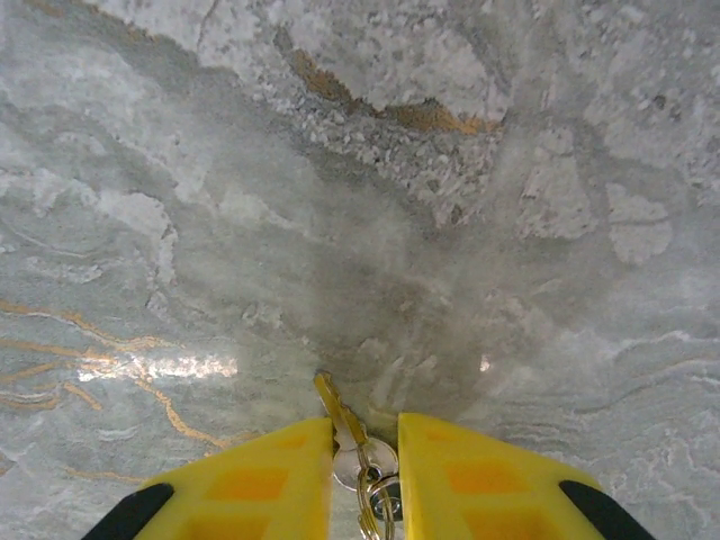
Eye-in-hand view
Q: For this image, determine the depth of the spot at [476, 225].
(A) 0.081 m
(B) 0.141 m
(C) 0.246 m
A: (A) 0.081 m
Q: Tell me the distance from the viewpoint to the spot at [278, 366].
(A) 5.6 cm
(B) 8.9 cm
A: (B) 8.9 cm
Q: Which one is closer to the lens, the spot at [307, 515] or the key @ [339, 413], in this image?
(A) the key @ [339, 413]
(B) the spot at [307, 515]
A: (B) the spot at [307, 515]
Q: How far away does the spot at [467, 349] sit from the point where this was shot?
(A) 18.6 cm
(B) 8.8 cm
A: (B) 8.8 cm
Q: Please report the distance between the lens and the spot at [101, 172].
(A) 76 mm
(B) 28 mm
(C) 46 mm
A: (A) 76 mm
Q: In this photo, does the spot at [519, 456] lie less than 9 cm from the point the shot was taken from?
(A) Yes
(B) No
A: (A) Yes
